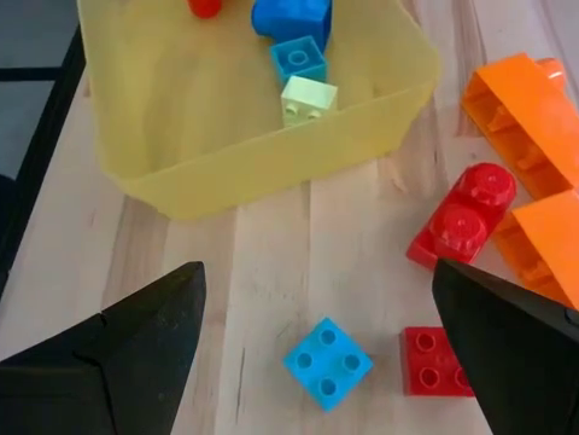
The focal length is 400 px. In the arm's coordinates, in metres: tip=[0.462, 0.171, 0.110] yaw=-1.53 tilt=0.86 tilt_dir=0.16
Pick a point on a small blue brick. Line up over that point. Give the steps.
Small blue brick: pixel (329, 364)
Going straight down, the gripper lands at: (338, 343)
Gap right in the image ~ -0.004 m
Gap up in the image ~ -0.010 m
Image right, in the arm's axes = (cos(yaw), sin(yaw)) = (cos(-1.53), sin(-1.53)) = (0.041, -0.999)
Image up, in the arm's axes = (-sin(yaw), cos(yaw)) = (0.999, 0.041)
Move = gap right * image right + gap up * image up = -0.004 * (0.041, -0.999) + (-0.010) * (0.999, 0.041) = (-0.010, 0.004) m
Goal = tip + move = (0.462, 0.171) + (-0.010, 0.004) = (0.452, 0.175) m
Distance to move = sqrt((-0.010)**2 + 0.004**2) = 0.011 m
Lined up before the move (within 0.02 m)? 0.011 < 0.02, so yes
